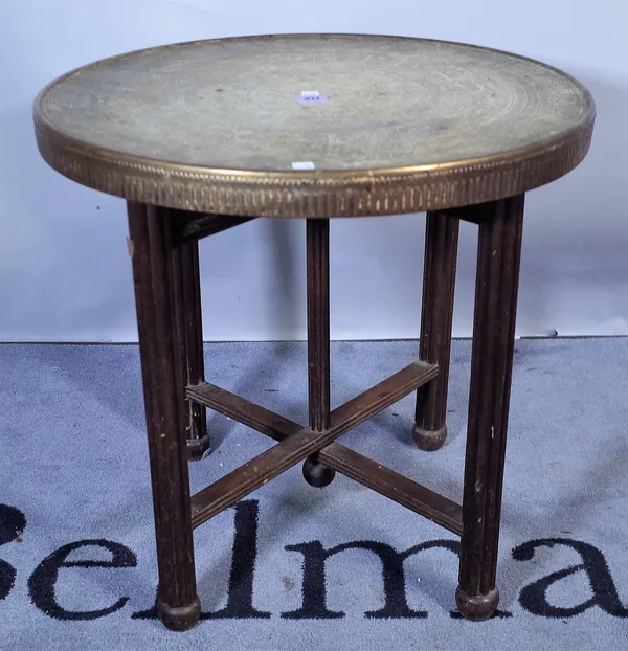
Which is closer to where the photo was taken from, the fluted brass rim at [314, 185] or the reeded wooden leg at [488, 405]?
fluted brass rim
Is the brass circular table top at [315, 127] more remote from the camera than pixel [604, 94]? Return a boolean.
false
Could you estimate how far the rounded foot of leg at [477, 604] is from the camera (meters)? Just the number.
1.85
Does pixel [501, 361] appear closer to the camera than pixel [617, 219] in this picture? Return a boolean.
true
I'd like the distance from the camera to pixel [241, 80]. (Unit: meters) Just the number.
1.80
